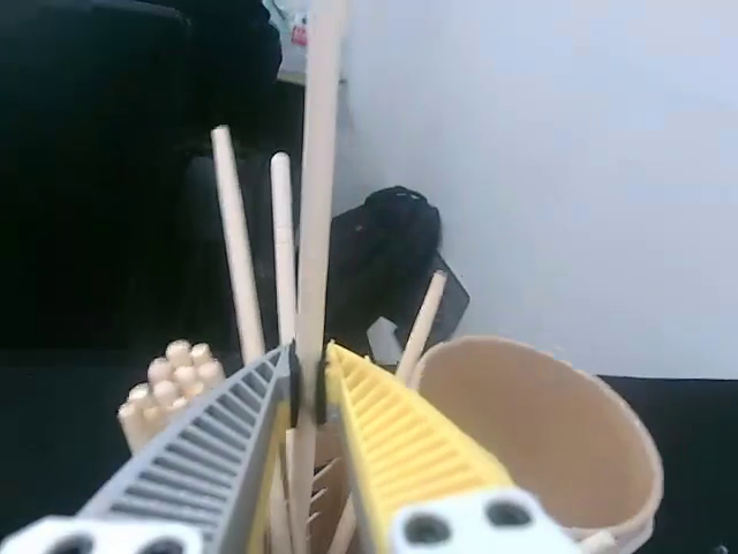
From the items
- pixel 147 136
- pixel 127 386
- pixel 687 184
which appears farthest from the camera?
pixel 687 184

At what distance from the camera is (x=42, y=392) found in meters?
0.34

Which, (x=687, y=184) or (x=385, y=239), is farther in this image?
(x=385, y=239)

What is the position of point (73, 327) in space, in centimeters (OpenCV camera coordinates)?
(-32.6, 6.5, 60.7)

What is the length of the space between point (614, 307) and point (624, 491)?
0.63 meters

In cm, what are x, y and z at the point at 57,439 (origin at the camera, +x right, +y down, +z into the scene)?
(-17.9, 10.1, 31.4)

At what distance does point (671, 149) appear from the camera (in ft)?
2.15

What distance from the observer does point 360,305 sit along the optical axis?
118.6cm

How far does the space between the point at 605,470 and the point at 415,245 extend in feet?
3.16

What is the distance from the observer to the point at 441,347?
18.1 cm

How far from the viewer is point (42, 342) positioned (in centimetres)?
60.4

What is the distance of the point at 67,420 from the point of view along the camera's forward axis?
0.33 m

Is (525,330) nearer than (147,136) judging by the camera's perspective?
No

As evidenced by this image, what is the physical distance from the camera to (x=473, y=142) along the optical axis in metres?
1.01

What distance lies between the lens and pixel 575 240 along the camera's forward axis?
2.592ft

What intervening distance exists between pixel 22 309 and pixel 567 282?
2.377 ft

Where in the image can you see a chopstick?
[317,172]

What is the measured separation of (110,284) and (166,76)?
0.26m
